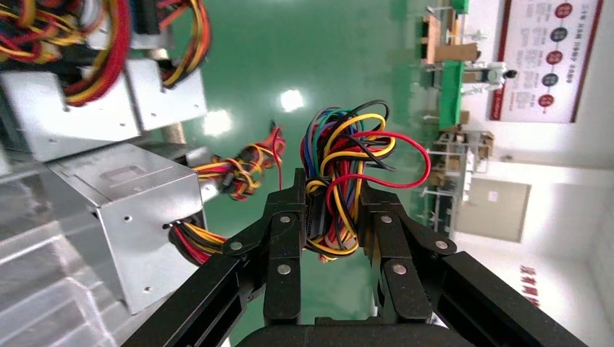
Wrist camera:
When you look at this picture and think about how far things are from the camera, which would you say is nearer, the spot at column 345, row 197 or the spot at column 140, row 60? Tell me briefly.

the spot at column 345, row 197

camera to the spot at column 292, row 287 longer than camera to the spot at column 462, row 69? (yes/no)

No.

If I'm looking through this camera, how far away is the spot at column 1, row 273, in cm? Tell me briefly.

31.5 centimetres from the camera.

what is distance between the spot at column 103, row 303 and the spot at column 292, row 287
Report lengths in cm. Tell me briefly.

Somewhere around 39.9 centimetres.

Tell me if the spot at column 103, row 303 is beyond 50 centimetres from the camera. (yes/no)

No.

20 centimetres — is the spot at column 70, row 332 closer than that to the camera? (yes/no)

No.

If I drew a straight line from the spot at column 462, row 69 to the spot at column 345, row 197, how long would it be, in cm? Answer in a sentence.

My estimate is 598.4 centimetres.

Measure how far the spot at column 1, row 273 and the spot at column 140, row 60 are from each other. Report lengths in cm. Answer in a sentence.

I'd say 25.9 centimetres.

